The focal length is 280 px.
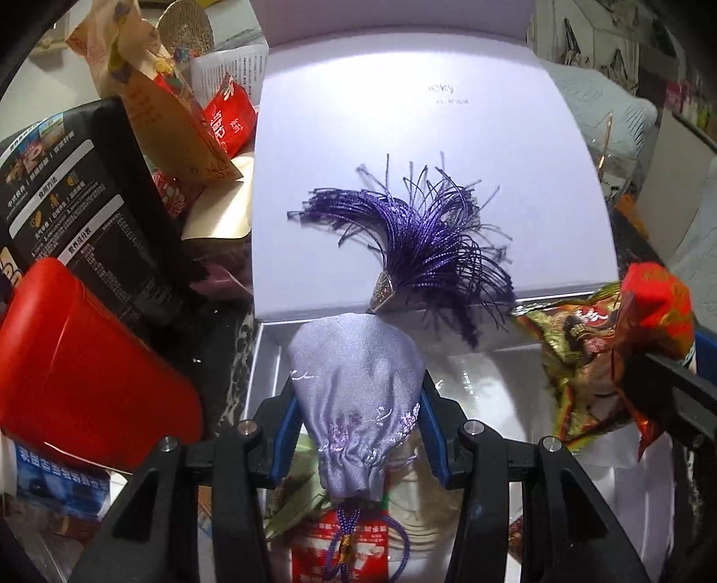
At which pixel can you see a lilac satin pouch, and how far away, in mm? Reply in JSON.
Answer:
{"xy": [358, 381], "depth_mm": 96}

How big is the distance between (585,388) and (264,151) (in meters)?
0.20

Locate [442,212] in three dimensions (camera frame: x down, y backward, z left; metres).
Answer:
(-0.045, -0.126, -0.042)

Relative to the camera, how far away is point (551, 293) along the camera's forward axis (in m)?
0.12

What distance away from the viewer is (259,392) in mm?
124

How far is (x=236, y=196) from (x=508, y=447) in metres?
0.23

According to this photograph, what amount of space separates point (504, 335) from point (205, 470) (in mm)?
163

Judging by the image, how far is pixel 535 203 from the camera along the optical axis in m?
0.12

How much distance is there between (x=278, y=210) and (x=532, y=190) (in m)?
0.14

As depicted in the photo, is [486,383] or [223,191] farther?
[223,191]

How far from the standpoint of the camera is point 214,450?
0.06 m

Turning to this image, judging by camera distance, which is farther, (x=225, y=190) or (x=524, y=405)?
(x=225, y=190)

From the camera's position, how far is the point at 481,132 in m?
0.12

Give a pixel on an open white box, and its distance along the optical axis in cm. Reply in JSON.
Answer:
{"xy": [268, 358], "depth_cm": 13.7}

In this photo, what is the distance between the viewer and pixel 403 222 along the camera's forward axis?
0.404ft

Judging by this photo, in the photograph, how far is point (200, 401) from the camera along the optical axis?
17.1cm

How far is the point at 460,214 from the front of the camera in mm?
126

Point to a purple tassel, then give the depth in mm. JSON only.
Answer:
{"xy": [426, 233], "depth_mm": 122}

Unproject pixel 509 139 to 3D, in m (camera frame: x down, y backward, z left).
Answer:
(-0.096, -0.122, -0.090)

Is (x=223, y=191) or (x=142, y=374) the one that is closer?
(x=142, y=374)
